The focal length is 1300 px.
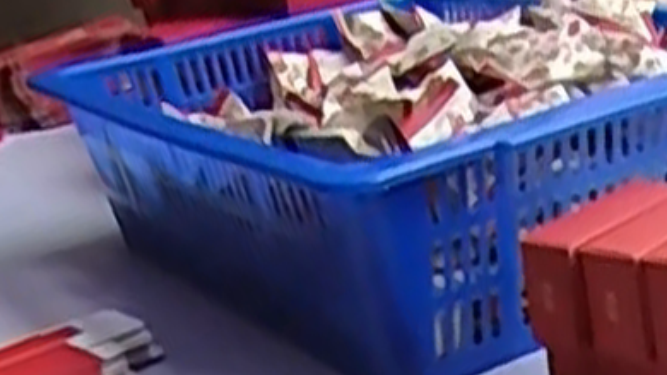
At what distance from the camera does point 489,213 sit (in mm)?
635

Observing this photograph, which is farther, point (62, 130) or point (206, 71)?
point (62, 130)

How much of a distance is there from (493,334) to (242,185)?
0.151 metres

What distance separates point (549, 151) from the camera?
64.5 cm

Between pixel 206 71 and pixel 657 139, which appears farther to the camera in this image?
pixel 206 71

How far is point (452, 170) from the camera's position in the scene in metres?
0.607

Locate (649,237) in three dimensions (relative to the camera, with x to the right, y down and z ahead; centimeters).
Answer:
(13.6, 2.1, 55.1)

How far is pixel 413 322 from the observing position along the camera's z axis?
2.086ft

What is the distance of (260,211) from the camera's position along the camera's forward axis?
2.222 ft

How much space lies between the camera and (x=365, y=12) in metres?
0.982

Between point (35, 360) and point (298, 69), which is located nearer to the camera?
point (35, 360)

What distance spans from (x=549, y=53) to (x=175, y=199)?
0.824 feet

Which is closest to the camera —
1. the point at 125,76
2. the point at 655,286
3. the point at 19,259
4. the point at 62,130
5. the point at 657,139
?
the point at 655,286

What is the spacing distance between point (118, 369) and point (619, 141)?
0.286 metres

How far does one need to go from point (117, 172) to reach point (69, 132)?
27.8 cm

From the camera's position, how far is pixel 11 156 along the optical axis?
1049 millimetres

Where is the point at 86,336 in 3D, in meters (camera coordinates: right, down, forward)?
(-0.127, 0.077, 0.684)

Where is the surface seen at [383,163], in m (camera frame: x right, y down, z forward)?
(0.023, -0.011, 0.586)

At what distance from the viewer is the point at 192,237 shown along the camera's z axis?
0.756 metres

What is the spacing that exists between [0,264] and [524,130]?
393 millimetres

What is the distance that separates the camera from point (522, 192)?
25.39 inches

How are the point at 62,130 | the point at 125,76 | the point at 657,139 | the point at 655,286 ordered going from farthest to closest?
the point at 62,130 > the point at 125,76 > the point at 657,139 > the point at 655,286

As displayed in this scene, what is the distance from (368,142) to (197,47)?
318 millimetres
